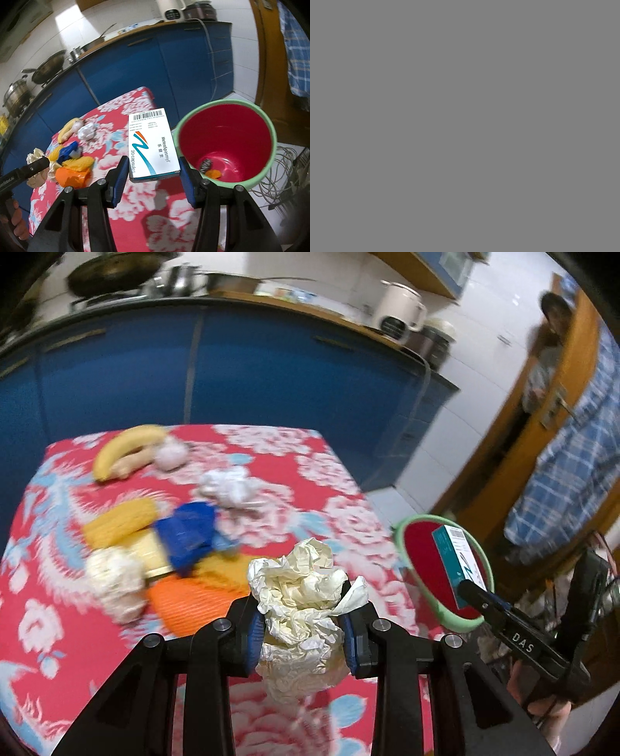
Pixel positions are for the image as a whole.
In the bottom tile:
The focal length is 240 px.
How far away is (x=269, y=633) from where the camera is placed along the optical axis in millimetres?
90

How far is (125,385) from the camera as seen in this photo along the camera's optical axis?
0.346 meters

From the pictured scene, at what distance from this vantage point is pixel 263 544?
261mm

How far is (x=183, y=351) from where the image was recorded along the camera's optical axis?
0.372 m

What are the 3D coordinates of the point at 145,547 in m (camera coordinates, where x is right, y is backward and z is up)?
(-0.148, -0.185, -0.027)

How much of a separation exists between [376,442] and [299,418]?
0.453 metres

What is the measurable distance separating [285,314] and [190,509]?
50.9 centimetres

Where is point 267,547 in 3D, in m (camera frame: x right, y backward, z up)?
(-0.042, -0.260, -0.033)

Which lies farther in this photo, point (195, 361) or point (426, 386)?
point (426, 386)

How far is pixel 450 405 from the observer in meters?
1.031

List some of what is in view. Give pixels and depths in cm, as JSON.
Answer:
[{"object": "banana", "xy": [124, 448], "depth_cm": 26.6}, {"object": "white paper wad", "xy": [229, 489], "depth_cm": 25.0}, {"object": "worktop", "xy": [318, 469], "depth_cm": 39.5}]

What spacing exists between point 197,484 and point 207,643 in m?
0.266

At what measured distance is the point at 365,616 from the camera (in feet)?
0.274

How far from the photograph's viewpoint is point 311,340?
1.642 ft

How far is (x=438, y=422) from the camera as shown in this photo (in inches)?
44.19

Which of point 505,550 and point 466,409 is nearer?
point 505,550

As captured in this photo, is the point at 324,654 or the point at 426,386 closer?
the point at 324,654

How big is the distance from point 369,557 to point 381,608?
2.77 inches
